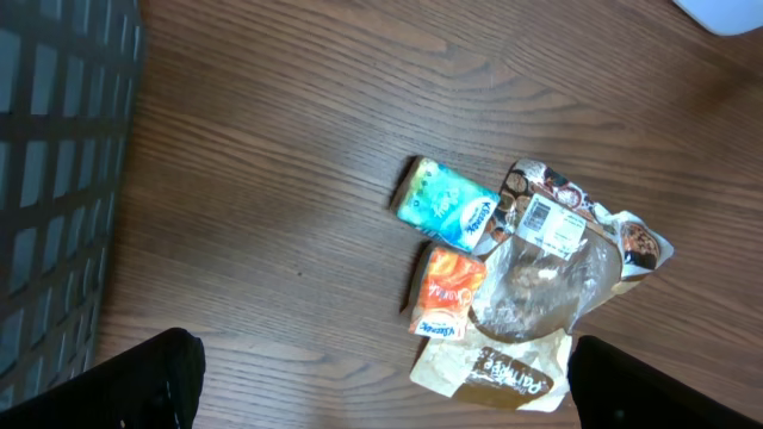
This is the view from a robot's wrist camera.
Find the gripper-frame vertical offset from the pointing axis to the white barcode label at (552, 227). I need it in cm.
8.0cm down.
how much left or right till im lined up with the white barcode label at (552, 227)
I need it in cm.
14.2cm to the right.
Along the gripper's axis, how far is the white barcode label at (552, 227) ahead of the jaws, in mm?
About 218mm.
